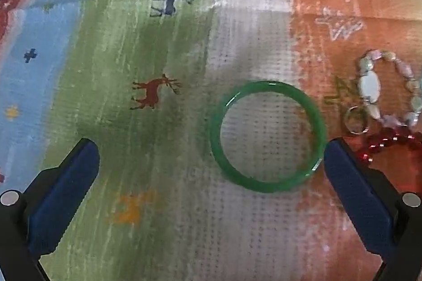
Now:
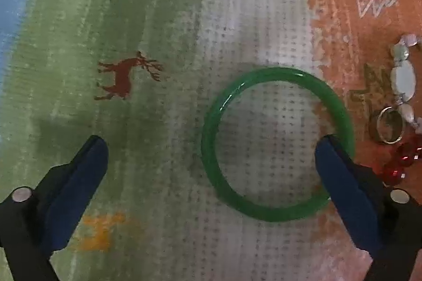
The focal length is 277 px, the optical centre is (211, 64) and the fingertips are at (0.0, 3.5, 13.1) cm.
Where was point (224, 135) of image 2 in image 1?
[226, 131]
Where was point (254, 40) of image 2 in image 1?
[248, 63]
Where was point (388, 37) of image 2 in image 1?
[356, 54]
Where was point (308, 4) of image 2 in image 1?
[289, 34]
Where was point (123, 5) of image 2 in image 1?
[150, 41]
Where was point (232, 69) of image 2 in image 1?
[232, 84]
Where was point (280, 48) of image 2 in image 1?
[267, 67]
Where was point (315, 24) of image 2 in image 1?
[295, 48]
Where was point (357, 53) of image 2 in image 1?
[329, 68]
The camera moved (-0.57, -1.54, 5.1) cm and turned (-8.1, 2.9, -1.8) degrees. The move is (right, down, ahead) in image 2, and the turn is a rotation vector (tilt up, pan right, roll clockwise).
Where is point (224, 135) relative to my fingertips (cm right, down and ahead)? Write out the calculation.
Same point in image 1: (226, 131)
Lens distortion: small
Without the rotation = (226, 131) rotated by (8.1, -2.9, 1.8) degrees = (210, 91)
Disparity in y = 91 - 135 = -44 px
Pixels from centre = 91 - 64 = 27 px
Depth = (focal length * move down - pixels from centre * move ahead) / disparity = (277 * (-1.54) - 27 * 5.1) / (-44) = (-426.58 - 137.7) / (-44) = -564.28 / (-44) = 12.8 cm
Right of the camera = (x - centre x) * depth / focal length = (224 - 211) * 12.8 / 277 = 0.6 cm
Down from the camera = (y - centre y) * depth / focal length = (135 - 64) * 12.8 / 277 = 3.3 cm
From the fingertips = (right, down, depth) - fingertips = (0.6, 3.3, 12.8) - (0.0, 3.5, 13.1) = (0.6, -0.2, -0.3) cm
Would closing now pinch that exact spot? yes
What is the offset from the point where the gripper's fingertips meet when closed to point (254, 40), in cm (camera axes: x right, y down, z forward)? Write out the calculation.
Same point in image 1: (248, 63)
Lens distortion: small
Without the rotation = (248, 63) rotated by (8.1, -2.9, 1.8) degrees = (235, 25)
Disparity in x = 235 - 254 = -19 px
Pixels from centre = 235 - 211 = 24 px
Depth = (focal length * move right - pixels from centre * move ahead) / disparity = (277 * (-0.57) - 24 * 5.1) / (-19) = (-157.89 - 122.4) / (-19) = -280.29 / (-19) = 14.8 cm
Right of the camera = (x - centre x) * depth / focal length = (254 - 211) * 14.8 / 277 = 2.3 cm
Down from the camera = (y - centre y) * depth / focal length = (40 - 64) * 14.8 / 277 = -1.3 cm
From the fingertips = (right, down, depth) - fingertips = (2.3, -1.3, 14.8) - (0.0, 3.5, 13.1) = (2.3, -4.8, 1.7) cm
Would closing now pinch that exact spot? no
